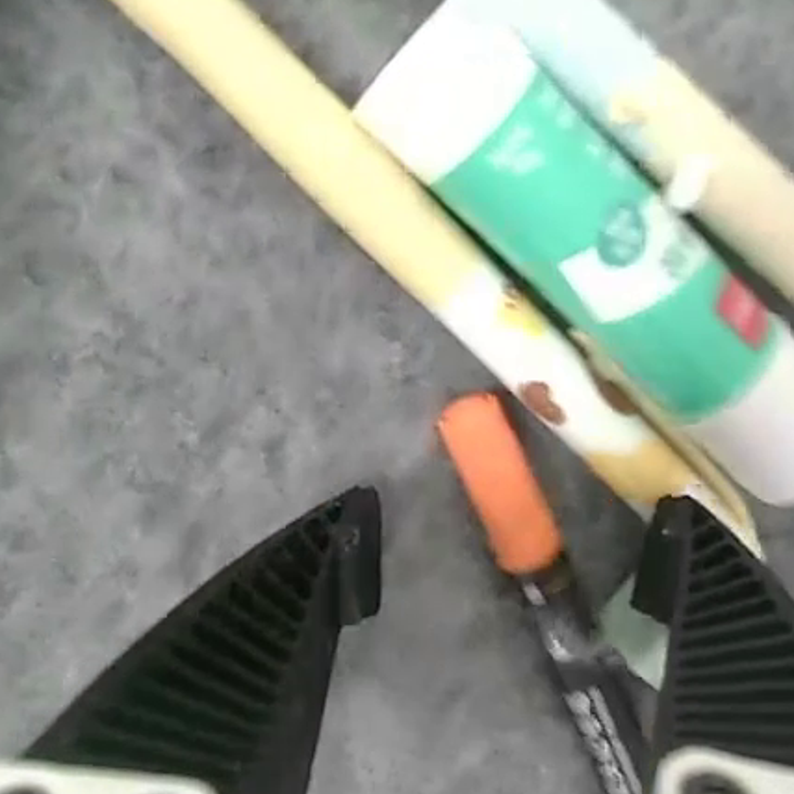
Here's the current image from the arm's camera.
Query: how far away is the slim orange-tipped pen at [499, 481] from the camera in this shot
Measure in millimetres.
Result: Around 122 mm
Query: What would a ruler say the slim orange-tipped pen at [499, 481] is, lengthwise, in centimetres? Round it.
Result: Around 3 cm
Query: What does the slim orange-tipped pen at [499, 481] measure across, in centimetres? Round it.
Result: Around 1 cm
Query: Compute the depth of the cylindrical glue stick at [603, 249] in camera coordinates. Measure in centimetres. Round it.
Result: Around 11 cm
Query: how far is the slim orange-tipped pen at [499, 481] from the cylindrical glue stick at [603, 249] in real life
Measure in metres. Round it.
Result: Around 0.04 m
